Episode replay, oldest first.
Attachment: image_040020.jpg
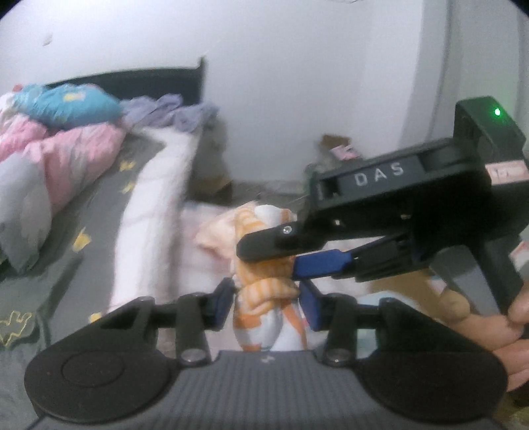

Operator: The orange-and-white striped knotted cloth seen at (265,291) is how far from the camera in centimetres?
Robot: Around 13.6cm
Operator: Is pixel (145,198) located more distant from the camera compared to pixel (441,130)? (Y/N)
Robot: N
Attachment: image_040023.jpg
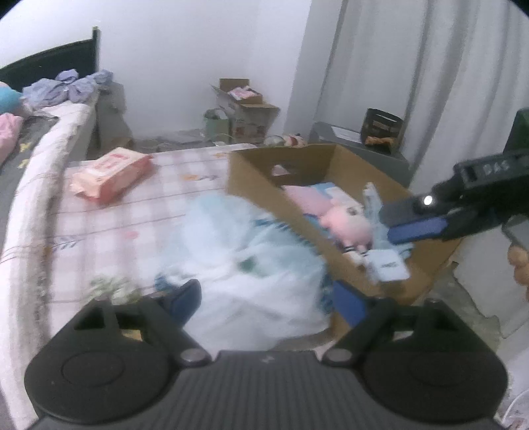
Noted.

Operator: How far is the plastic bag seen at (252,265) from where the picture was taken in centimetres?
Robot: Around 23.9cm
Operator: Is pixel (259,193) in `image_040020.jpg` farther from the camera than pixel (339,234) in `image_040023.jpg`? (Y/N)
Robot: Y
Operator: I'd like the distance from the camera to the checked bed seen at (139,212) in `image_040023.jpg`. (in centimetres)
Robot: Around 42.9cm
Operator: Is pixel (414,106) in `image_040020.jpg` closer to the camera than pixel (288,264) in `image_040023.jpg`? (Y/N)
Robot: N
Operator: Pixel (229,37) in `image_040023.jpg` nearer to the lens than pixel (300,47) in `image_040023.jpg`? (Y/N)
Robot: N
